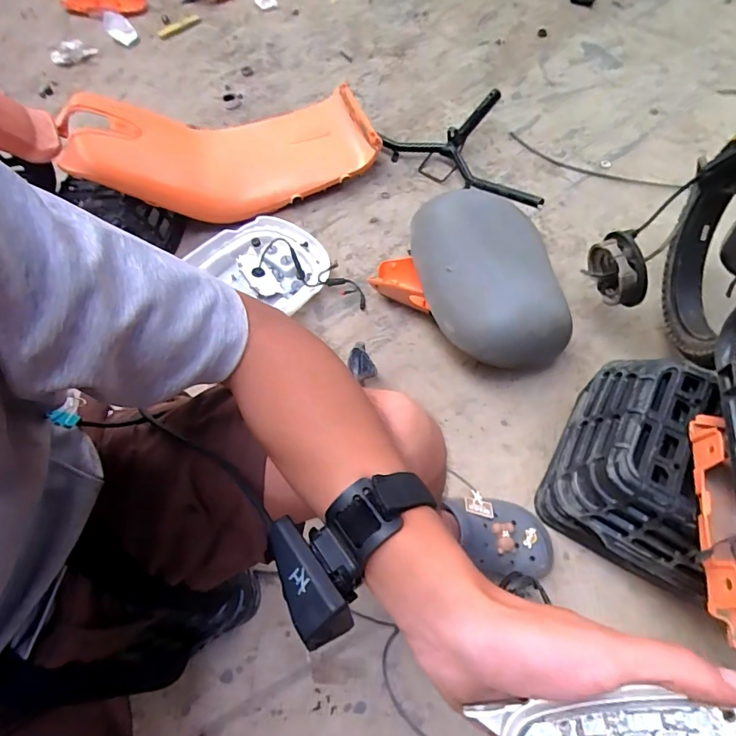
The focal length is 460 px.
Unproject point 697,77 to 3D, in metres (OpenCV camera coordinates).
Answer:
(0.833, -0.736, 1.170)

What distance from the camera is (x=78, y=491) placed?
1.260 ft

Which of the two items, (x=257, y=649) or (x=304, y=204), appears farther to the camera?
(x=304, y=204)

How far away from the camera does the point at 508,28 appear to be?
4.259 ft

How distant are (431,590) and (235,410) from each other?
0.722ft

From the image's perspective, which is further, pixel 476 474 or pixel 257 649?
pixel 476 474

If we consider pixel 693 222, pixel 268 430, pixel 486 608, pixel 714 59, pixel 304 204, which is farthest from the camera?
pixel 714 59

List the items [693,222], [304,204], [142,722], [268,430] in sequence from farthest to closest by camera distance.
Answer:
[304,204]
[693,222]
[142,722]
[268,430]

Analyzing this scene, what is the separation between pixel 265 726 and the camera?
639 millimetres

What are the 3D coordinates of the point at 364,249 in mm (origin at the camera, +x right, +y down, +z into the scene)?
(-7, -253, 984)

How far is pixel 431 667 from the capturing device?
9.29 inches

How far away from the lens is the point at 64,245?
0.744ft

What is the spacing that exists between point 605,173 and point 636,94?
0.866 feet

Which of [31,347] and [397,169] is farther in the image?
[397,169]

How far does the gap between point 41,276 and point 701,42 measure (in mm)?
1688

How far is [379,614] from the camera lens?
69.9 cm

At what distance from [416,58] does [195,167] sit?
66.4 cm

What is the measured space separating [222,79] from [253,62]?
9.1 centimetres

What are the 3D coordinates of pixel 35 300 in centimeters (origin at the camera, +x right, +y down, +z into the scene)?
(-16.0, -3.3, 22.3)

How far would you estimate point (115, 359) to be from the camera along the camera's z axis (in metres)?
0.26

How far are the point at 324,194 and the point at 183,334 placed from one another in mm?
846

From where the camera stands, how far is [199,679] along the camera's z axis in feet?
2.18

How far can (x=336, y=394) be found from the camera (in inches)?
11.59
